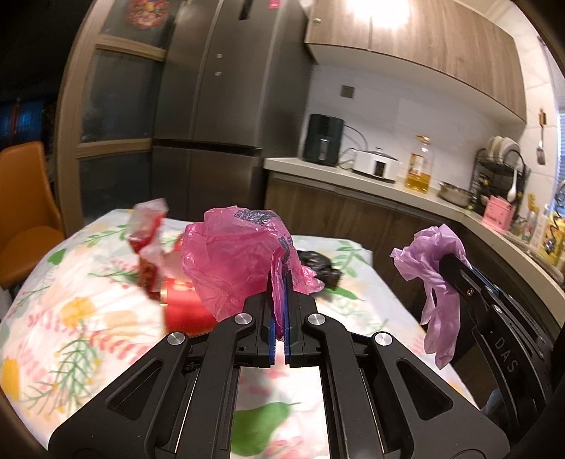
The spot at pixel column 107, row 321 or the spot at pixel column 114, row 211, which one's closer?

The spot at pixel column 107, row 321.

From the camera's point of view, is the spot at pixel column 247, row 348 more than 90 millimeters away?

No.

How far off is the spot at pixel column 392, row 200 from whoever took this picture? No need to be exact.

~844 millimeters.

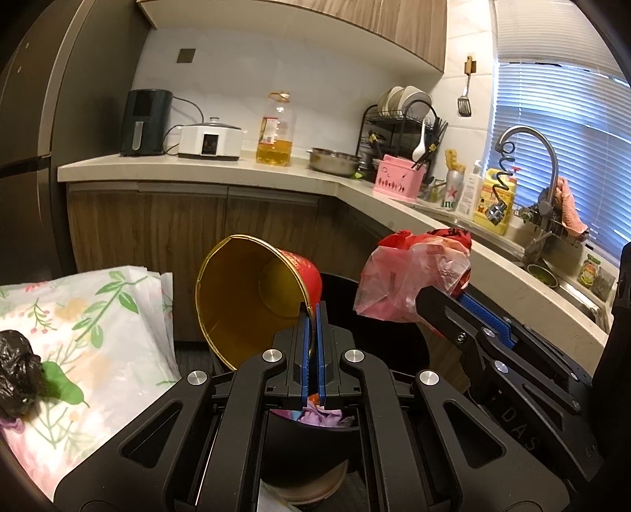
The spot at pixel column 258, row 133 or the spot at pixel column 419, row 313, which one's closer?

The spot at pixel column 419, row 313.

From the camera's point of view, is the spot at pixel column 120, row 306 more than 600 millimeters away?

No.

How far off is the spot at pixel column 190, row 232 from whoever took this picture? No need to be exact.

~671 millimeters.

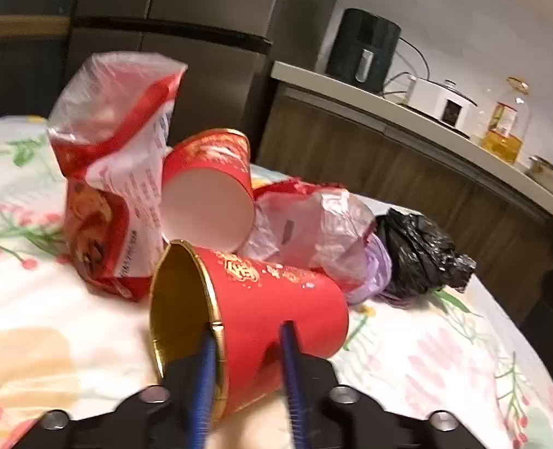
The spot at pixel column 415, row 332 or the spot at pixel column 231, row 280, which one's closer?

The spot at pixel column 231, row 280.

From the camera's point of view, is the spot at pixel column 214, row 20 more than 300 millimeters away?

Yes.

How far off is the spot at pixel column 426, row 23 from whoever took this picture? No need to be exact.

~1104 millimeters.

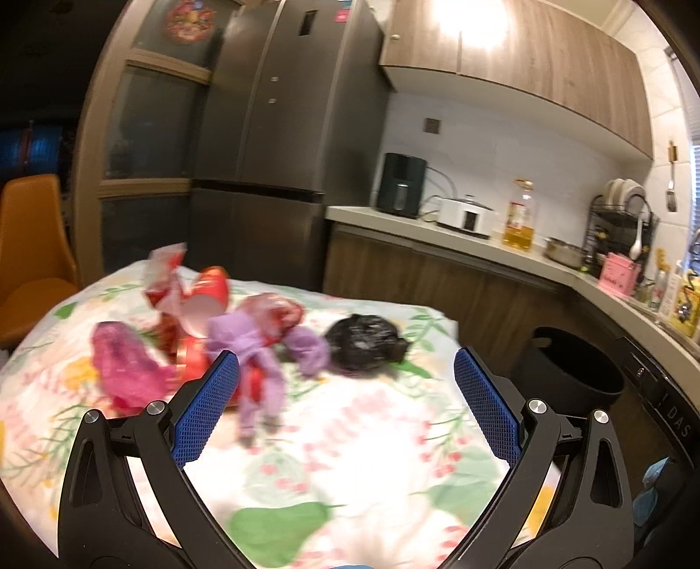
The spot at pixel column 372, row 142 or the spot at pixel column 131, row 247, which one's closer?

The spot at pixel column 131, row 247.

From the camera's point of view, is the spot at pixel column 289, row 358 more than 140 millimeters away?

Yes.

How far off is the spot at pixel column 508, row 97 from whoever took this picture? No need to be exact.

~870 millimeters.

